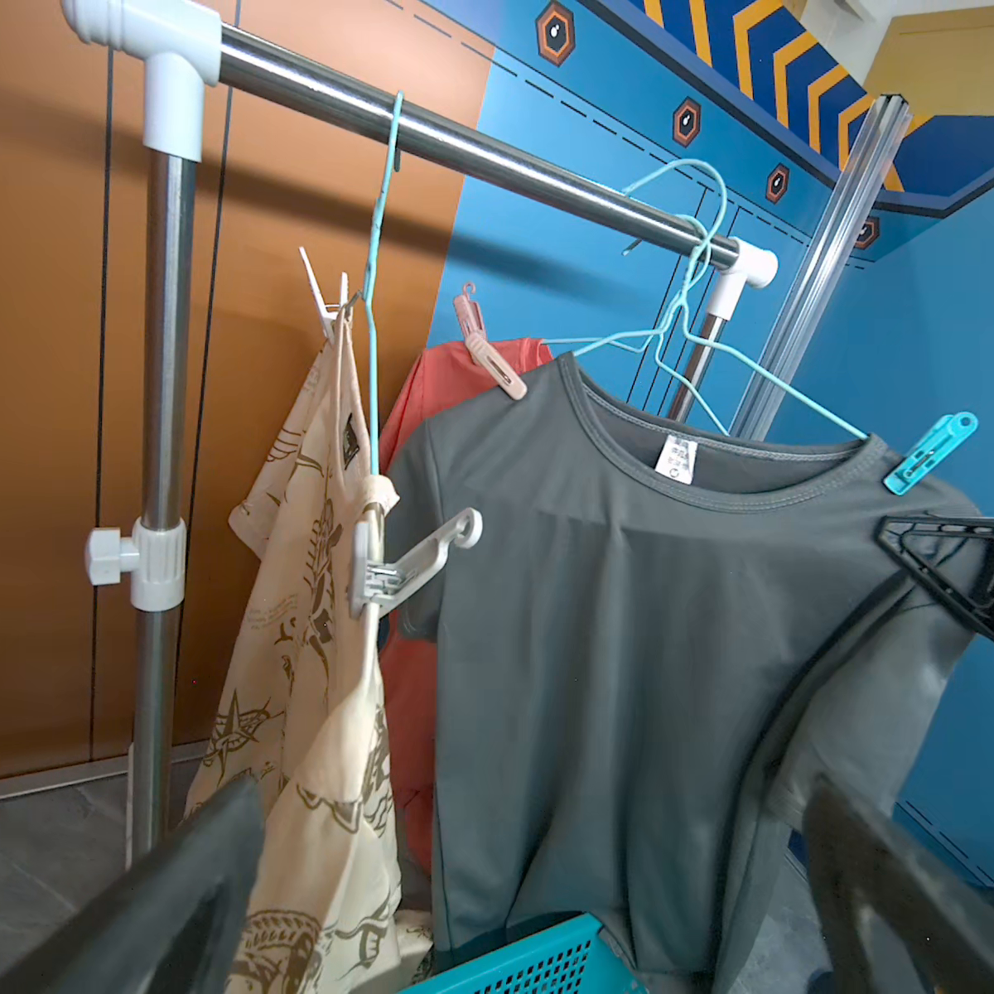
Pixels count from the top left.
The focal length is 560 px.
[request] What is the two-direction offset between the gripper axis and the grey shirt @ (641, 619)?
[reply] Right: 7.4cm; down: 17.1cm.
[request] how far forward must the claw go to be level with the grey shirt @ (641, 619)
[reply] 25.4cm.
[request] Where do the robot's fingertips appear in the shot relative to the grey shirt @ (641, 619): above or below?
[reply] Below.
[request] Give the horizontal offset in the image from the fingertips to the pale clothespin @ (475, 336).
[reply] Left: 5.5cm.
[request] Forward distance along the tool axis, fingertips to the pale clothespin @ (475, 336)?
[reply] 43.3cm.
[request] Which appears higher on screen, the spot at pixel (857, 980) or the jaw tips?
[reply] The jaw tips.
